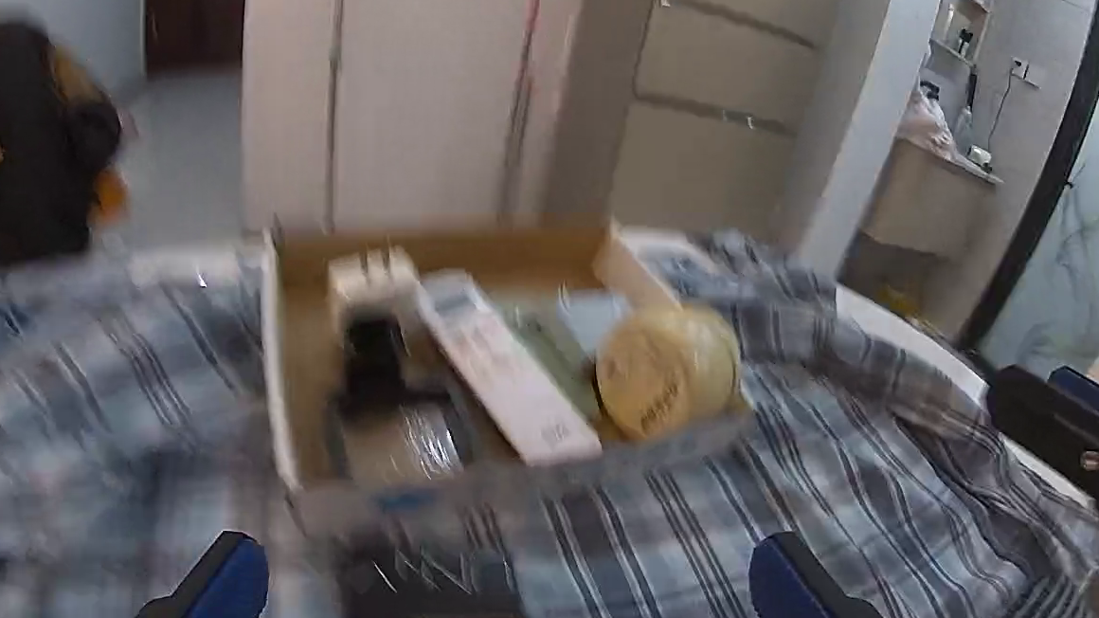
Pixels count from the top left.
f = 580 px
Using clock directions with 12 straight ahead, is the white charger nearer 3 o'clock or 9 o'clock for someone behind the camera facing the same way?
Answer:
9 o'clock.
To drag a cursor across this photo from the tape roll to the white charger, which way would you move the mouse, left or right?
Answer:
Left.
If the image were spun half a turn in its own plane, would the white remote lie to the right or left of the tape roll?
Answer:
Right.
